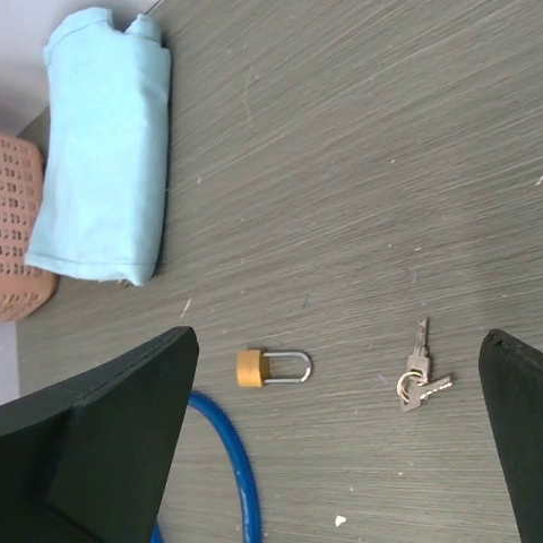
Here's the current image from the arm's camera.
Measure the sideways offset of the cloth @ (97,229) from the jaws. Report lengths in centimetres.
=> Left: 25.1 cm
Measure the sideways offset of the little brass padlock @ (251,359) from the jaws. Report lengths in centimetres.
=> Left: 7.1 cm
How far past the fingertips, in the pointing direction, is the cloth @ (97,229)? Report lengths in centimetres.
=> 28.2 cm
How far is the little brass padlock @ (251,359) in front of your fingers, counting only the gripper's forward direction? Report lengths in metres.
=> 0.122 m
